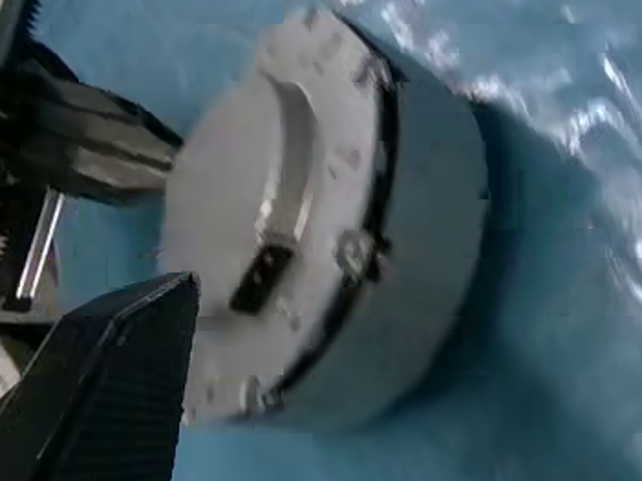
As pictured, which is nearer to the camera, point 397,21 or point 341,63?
point 341,63

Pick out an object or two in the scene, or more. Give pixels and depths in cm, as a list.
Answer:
- housing wall [428,229]: 13.6 cm

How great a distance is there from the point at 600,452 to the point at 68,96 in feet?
0.54

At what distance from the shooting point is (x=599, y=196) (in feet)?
0.47

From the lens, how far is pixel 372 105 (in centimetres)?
13.2

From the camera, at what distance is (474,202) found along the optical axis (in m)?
0.14

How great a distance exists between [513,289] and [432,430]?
0.115ft

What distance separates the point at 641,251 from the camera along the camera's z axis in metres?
0.13

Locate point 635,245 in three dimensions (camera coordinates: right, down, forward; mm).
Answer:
(59, 1, 133)

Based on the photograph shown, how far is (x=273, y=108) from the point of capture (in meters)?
0.14

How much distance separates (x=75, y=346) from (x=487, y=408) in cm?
9.6

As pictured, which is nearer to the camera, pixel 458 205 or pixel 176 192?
pixel 458 205

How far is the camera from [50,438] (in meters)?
0.06

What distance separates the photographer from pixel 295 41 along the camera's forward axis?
16.2cm

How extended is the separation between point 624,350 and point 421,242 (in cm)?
4.2

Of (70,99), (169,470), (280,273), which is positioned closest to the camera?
(169,470)

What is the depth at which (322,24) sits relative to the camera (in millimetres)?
155

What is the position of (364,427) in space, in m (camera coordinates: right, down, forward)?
(0.010, 0.044, 0.170)
